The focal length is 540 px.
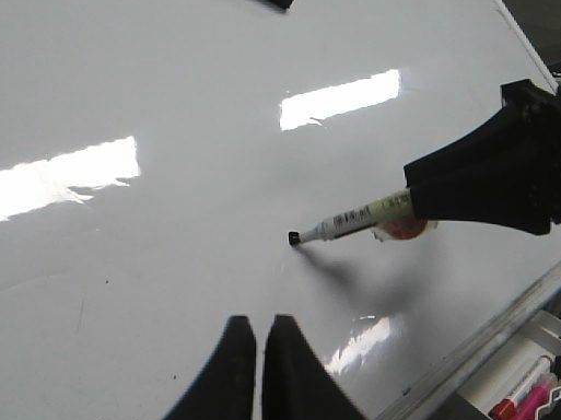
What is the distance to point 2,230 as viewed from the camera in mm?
248

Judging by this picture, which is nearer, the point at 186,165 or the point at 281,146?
the point at 186,165

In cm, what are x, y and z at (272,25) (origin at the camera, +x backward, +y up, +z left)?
(-43.1, 14.8, 0.6)

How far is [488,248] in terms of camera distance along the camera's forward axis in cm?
48.8

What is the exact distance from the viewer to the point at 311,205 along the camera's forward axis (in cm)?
37.7

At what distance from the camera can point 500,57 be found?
2.160 ft

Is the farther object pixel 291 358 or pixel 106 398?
pixel 106 398

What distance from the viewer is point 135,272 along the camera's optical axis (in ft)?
0.911

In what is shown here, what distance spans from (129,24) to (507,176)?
0.803 feet

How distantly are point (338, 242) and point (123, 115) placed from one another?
0.550ft

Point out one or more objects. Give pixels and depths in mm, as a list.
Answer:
- board [132,70]: 331 mm
- marker [350,224]: 326 mm
- small tray [530,376]: 642 mm

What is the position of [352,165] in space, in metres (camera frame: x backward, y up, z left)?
(-0.421, 0.035, -0.056)

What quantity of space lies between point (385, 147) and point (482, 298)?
0.148 m

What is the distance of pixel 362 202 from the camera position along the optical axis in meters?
0.410

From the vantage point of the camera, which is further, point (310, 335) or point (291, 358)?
point (310, 335)

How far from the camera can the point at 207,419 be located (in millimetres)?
74

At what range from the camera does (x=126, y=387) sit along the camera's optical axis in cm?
25.2

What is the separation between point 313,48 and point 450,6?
27.2cm
